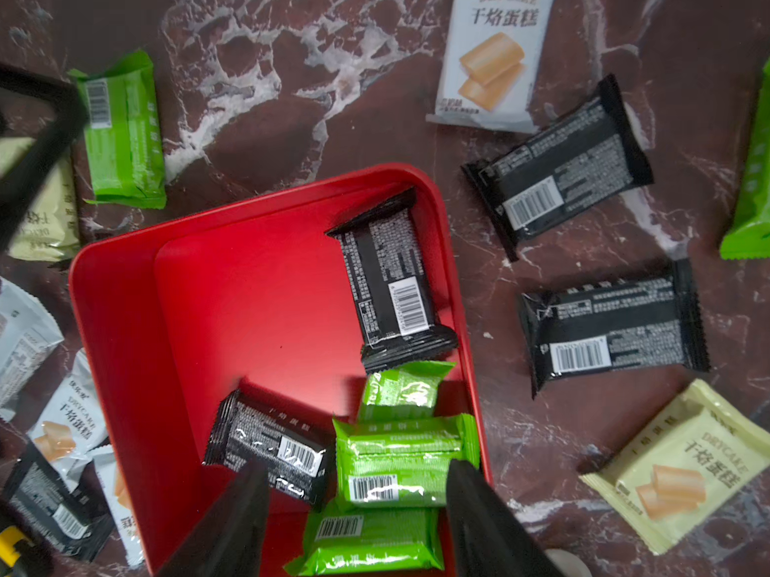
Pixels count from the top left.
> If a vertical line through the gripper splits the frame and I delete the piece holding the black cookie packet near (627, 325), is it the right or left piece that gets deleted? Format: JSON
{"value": "right"}
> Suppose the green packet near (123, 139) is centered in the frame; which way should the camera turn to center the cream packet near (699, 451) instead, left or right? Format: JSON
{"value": "right"}
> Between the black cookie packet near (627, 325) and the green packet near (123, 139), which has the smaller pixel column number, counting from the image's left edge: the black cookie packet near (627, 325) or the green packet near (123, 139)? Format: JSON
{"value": "the green packet"}
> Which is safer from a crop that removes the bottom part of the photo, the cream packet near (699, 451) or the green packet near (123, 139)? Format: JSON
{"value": "the green packet"}
